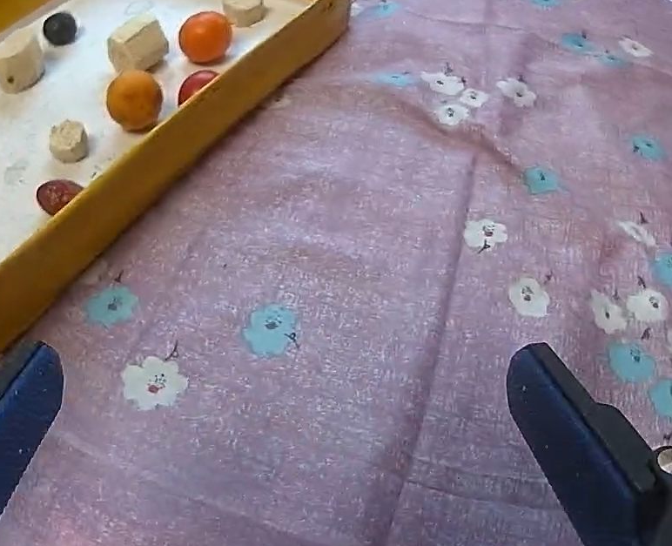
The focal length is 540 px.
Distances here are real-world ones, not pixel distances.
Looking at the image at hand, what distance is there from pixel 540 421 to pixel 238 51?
0.298 metres

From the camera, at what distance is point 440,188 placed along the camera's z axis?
0.256 metres

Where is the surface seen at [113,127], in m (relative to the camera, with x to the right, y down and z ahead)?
(-0.125, -0.080, 0.275)

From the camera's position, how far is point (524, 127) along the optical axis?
0.280 metres

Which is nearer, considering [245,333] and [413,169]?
[245,333]

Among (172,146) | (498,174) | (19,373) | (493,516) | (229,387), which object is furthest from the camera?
(498,174)

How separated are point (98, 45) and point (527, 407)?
0.352 meters

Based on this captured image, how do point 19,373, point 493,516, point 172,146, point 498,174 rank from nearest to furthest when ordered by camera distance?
1. point 19,373
2. point 493,516
3. point 172,146
4. point 498,174

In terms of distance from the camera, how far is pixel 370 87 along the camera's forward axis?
0.293 meters

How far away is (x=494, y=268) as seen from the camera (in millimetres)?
229

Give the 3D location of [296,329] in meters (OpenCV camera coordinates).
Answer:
(-0.015, 0.023, 0.213)

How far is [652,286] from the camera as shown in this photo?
0.222 m

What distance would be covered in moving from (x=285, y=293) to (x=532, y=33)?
0.873 ft

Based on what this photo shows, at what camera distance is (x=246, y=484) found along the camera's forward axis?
177 millimetres

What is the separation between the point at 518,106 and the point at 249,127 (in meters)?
0.156

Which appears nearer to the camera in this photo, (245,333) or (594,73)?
(245,333)

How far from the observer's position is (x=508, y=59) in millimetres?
314

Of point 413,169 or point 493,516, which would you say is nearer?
point 493,516

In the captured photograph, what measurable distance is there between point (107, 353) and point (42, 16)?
309 mm

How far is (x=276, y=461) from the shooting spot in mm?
182

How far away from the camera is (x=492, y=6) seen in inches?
14.16

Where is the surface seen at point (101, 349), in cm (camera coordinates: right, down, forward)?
(-9.5, 3.4, 20.3)

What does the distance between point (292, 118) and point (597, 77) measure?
20.7 centimetres
